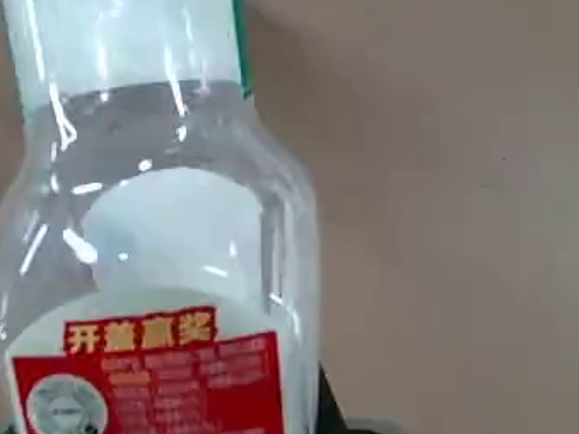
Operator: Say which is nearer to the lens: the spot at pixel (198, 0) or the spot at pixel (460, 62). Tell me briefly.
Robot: The spot at pixel (198, 0), it seems.
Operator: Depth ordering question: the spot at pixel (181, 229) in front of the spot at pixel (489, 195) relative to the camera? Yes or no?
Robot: Yes.
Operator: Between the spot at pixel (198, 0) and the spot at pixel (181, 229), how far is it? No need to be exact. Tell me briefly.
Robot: Just about 4 centimetres.
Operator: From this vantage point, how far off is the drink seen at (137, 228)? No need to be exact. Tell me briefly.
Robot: I'd say 10 centimetres.
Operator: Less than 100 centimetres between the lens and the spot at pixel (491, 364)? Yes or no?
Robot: Yes.
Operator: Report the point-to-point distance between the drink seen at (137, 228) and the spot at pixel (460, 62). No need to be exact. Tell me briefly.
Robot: Roughly 56 centimetres.
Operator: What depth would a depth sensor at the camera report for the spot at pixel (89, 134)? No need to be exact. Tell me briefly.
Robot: I'd estimate 10 centimetres.
